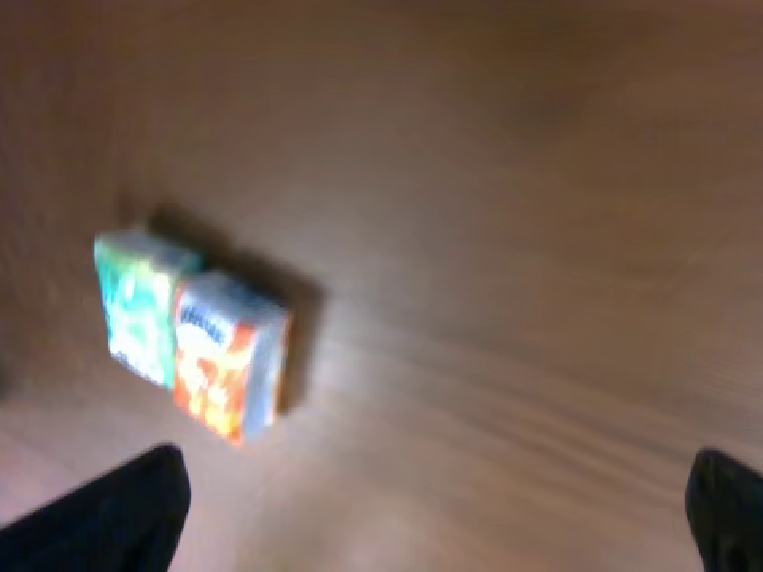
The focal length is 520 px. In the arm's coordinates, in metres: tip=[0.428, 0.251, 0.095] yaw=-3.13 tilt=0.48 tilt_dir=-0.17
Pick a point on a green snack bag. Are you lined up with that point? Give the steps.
Green snack bag: pixel (142, 262)
Spot straight below the gripper: (570, 296)
Offset right in the picture ≈ -0.200 m
Offset up in the picture ≈ -0.011 m (measured in the arm's xy plane; from this camera angle, the point appears above the landing spot)
Picture right, in the arm's axes = (cos(yaw), sin(yaw)) = (cos(-3.13), sin(-3.13)) = (-1.000, -0.012)
Picture up, in the arm's axes = (-sin(yaw), cos(yaw)) = (0.012, -1.000)
Move = offset right × picture right + offset up × picture up = -0.200 × (-1.000, -0.012) + (-0.011) × (0.012, -1.000) = (0.200, 0.013) m
Goal = tip + move = (0.428, 0.251) + (0.200, 0.013) = (0.628, 0.264) m
Distance to move = √(0.200² + 0.013²) = 0.200 m
Lined up (within 0.02 m)? 0.200 ≥ 0.02, so no
